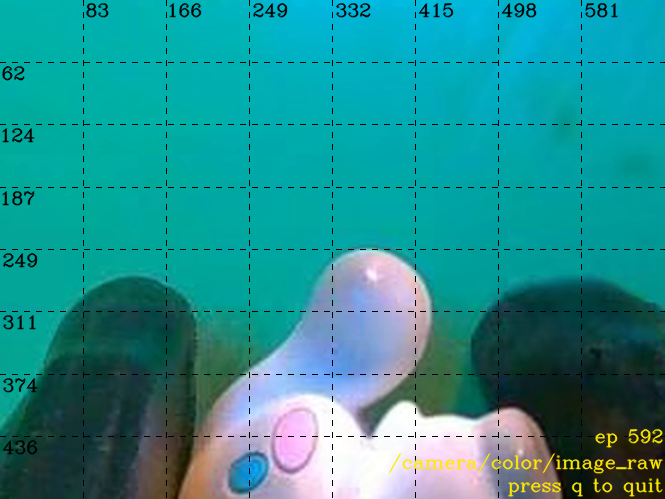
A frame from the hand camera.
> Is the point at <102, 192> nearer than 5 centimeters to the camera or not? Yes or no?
no
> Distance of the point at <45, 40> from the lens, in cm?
11.8 centimeters
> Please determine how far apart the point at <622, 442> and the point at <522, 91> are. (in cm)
4.8 centimeters
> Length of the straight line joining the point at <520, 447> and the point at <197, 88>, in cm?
6.0 centimeters
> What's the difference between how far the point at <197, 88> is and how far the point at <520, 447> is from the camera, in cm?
3.4 centimeters
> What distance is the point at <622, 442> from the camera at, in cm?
7.5 centimeters
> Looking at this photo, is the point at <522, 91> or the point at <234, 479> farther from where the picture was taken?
the point at <522, 91>
